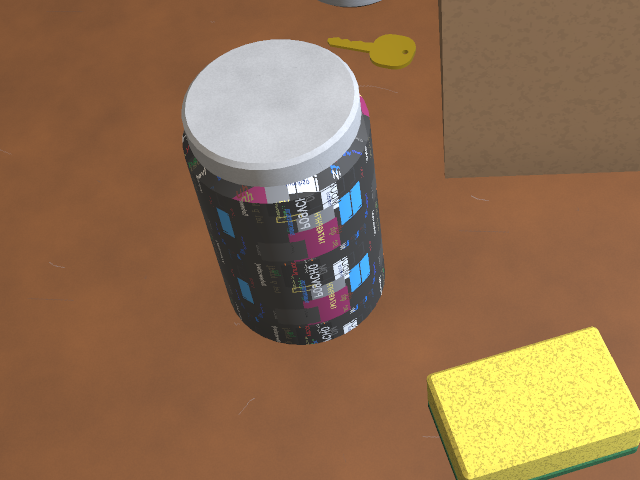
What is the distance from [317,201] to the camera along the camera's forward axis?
45.7 centimetres

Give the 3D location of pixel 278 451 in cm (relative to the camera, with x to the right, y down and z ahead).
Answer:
(-2.0, 10.4, 51.7)

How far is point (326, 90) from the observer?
1.510 feet

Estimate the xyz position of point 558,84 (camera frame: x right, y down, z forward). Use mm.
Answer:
(123, -80, 545)

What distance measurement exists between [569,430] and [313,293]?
13.5cm

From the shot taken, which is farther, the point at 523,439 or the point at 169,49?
the point at 169,49

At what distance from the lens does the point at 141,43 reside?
70.6cm

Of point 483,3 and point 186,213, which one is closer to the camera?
point 483,3

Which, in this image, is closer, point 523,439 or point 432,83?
point 523,439

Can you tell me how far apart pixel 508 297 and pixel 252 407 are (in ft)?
0.479

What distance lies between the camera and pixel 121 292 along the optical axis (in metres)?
0.585

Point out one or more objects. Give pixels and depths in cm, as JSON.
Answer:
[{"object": "jar", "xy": [287, 188], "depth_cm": 45.0}, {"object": "sponge", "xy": [535, 410], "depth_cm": 48.3}]

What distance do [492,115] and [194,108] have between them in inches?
7.10

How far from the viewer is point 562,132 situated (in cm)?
57.4

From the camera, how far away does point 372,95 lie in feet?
2.148

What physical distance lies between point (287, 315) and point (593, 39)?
203 millimetres

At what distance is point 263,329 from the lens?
0.543 metres

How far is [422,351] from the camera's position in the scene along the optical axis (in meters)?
0.542
